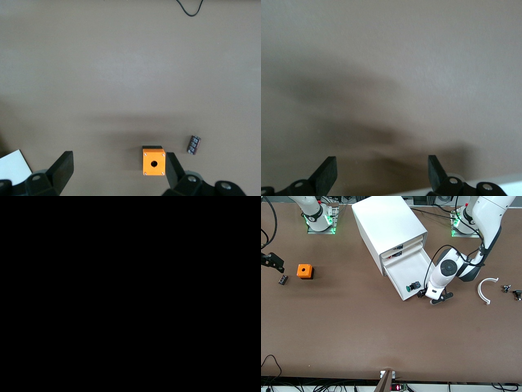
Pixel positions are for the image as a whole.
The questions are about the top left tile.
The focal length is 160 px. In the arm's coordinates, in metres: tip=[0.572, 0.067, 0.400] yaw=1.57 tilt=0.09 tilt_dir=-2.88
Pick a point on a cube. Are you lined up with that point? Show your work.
Cube: at (153, 161)
Where the gripper would land: (129, 111)
Gap right in the picture ~ 0.080 m
Gap up in the picture ~ -0.170 m
Picture right, in the arm's axes = (cos(yaw), sin(yaw)) = (cos(1.57), sin(1.57)) = (0.001, 1.000)
Picture up, in the arm's axes = (-sin(yaw), cos(yaw)) = (-1.000, 0.001)
Move = gap right * picture right + gap up * picture up = 0.080 * (0.001, 1.000) + (-0.170) * (-1.000, 0.001) = (0.170, 0.080) m
New position = tip + move = (0.572, 0.067) + (0.170, 0.080) = (0.742, 0.147) m
Distance to move = sqrt(0.170**2 + 0.080**2) = 0.188 m
Lined up (within 0.02 m)? 0.188 >= 0.02, so no
